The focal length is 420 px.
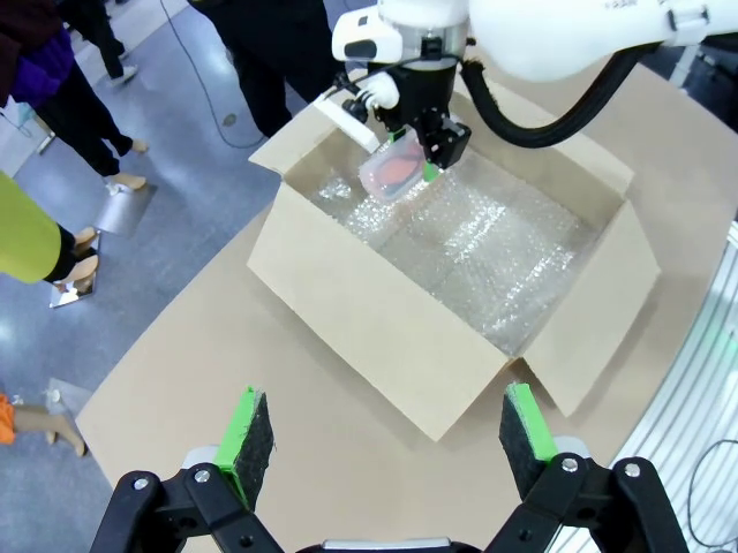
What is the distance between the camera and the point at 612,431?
43.5cm

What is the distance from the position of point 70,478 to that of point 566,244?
205.6cm

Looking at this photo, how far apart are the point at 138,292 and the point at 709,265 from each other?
193.8 centimetres

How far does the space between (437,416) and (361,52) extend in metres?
0.377

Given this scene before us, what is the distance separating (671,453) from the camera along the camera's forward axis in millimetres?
520

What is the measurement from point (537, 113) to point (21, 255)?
64.37 inches

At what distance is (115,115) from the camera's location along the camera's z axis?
219.8 cm

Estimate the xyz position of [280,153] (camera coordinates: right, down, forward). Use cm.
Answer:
(-12.2, -17.9, 55.4)

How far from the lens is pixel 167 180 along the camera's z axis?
6.174 ft

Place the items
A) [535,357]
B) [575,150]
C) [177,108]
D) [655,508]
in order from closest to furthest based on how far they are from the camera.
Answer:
[655,508] < [535,357] < [575,150] < [177,108]

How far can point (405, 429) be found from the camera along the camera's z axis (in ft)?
1.564

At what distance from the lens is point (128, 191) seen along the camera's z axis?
189.9 centimetres

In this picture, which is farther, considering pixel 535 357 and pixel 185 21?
pixel 185 21

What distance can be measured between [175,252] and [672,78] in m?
2.307

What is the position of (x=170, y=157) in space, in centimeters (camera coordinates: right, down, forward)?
(-103.4, -65.5, 194.7)

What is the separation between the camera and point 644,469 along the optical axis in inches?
3.28

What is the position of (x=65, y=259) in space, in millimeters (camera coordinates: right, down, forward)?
(-1270, -96, 1428)

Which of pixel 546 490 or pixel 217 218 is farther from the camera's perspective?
pixel 217 218

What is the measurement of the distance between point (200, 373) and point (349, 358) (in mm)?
218

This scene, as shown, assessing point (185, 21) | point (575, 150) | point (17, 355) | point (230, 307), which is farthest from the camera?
point (185, 21)

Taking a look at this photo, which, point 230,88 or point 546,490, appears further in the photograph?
point 230,88

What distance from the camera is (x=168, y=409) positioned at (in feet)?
1.707

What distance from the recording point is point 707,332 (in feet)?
1.891
